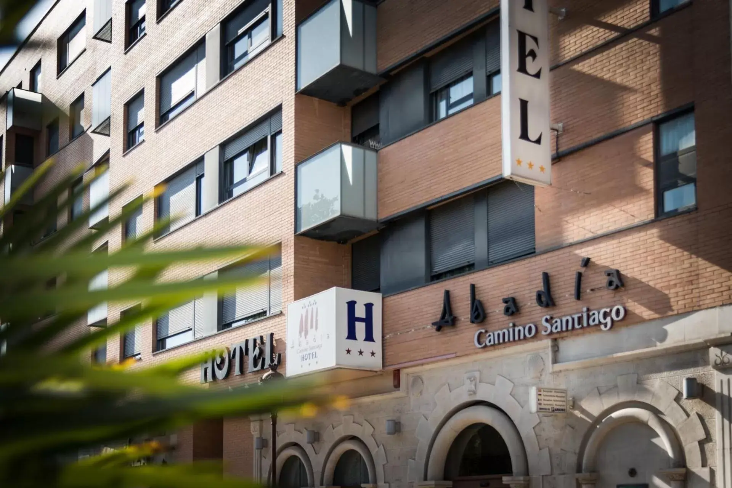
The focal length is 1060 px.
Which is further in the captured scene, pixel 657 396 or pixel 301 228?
pixel 301 228

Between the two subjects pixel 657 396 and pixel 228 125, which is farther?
pixel 228 125

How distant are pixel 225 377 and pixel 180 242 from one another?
21.3 metres

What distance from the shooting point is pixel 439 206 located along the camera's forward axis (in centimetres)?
1745

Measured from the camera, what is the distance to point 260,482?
30.1 inches

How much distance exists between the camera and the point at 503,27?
47.5 ft

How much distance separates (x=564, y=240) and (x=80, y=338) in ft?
45.6

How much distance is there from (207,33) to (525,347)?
1275cm

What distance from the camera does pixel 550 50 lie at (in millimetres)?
15156

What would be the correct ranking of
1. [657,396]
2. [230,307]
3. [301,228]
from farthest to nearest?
[230,307] > [301,228] > [657,396]

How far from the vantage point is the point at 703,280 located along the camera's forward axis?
40.7 ft

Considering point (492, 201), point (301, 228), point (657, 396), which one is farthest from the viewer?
point (301, 228)

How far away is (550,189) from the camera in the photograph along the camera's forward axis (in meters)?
14.8

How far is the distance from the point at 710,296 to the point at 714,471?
202cm

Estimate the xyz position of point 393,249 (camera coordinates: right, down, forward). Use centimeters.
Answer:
(49, 10, 1859)

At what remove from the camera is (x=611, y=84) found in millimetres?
14062

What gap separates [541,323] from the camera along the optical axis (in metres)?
14.6

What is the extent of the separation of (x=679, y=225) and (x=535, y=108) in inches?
107

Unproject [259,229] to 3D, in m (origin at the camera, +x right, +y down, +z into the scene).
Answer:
(-2.13, -0.29, 21.08)

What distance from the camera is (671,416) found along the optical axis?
12750 millimetres

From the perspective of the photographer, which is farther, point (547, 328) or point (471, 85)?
point (471, 85)

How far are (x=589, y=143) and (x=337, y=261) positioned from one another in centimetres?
722

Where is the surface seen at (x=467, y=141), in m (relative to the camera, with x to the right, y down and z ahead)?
(1.58, -1.59, 16.45)
